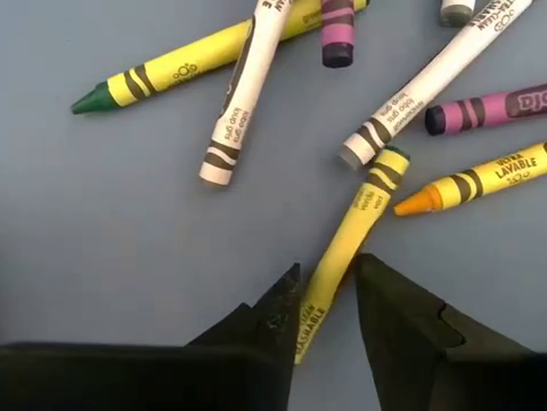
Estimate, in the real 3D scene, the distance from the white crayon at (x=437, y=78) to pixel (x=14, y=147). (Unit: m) Approximately 0.126 m.
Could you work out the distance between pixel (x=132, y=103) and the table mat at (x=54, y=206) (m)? Approximately 0.039 m.
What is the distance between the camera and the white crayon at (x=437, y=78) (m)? Approximately 0.099 m.
